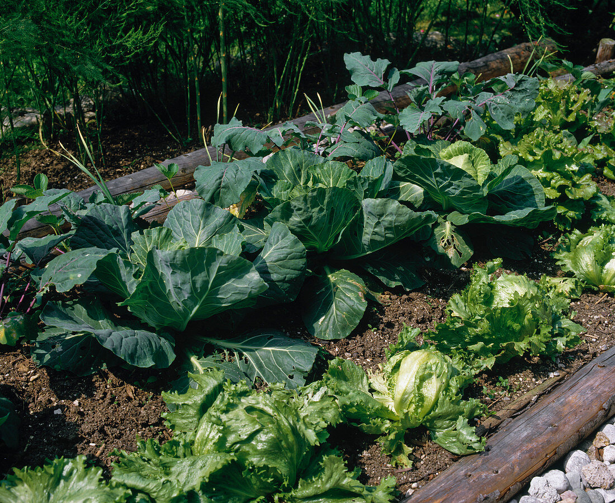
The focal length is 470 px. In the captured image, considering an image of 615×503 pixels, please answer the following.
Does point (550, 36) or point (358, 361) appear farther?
point (550, 36)

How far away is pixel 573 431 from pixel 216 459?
156 centimetres

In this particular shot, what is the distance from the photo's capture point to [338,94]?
520cm

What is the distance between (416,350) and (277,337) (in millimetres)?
686

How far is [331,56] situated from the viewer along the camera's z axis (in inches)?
221

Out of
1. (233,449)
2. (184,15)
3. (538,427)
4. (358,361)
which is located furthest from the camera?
(184,15)

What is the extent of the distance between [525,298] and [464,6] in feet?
23.6

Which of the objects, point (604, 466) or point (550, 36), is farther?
point (550, 36)

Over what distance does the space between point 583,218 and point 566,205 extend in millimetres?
254

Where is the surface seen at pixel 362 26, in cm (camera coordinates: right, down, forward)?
(63, -259, 542)

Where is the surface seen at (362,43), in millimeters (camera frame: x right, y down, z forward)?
(647, -2473, 5590)

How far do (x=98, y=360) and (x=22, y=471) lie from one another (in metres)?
0.67

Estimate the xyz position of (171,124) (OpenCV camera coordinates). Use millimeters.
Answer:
(-1347, -1258, 4676)

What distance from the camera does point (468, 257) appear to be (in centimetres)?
287

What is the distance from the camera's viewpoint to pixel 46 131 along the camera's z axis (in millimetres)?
4266

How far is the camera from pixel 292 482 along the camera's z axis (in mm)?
1747

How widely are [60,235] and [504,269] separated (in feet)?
8.54

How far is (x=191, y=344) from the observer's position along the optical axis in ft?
7.61

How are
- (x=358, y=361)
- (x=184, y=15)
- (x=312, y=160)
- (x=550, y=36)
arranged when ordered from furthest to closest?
(x=550, y=36)
(x=184, y=15)
(x=312, y=160)
(x=358, y=361)

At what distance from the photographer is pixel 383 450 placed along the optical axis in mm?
1979

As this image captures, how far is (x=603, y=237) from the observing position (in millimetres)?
2865

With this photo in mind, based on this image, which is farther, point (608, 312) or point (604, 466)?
point (608, 312)

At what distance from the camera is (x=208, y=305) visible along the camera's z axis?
2.13 m
